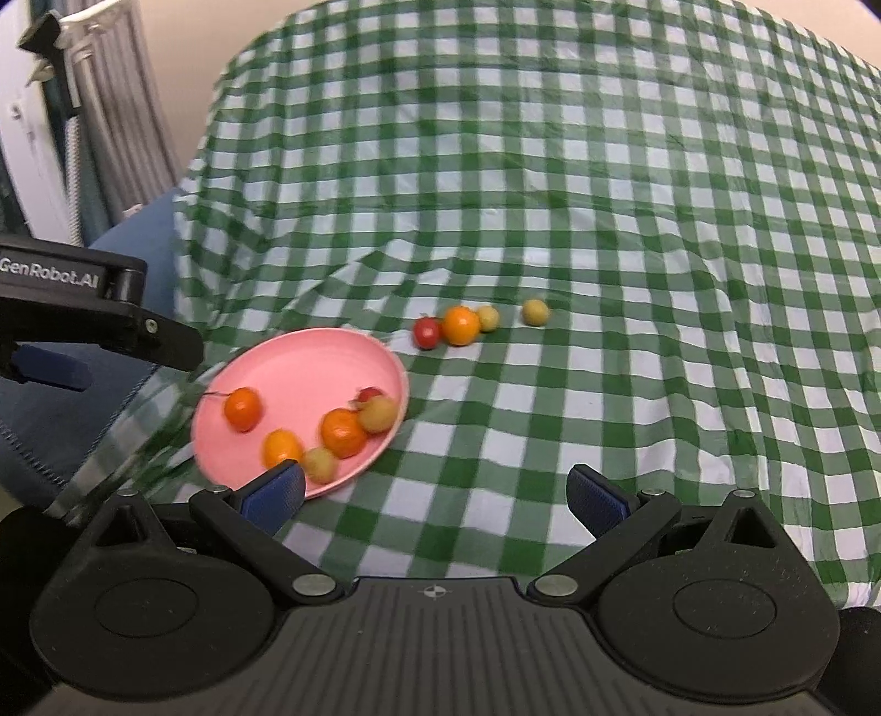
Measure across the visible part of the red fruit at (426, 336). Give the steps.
Physical span ≈ 3.4 cm
Endpoints: (426, 316), (426, 350)
Apparent span = 350 - 316 = 34 px
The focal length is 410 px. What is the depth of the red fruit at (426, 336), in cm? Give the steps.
Depth = focal length · physical span / apparent span = 410 · 3.4 / 34 = 41.0 cm
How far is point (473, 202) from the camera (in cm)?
53.6
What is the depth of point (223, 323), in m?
0.462
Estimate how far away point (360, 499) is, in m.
0.296
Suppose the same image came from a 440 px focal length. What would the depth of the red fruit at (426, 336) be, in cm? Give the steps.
Depth = focal length · physical span / apparent span = 440 · 3.4 / 34 = 44.0 cm
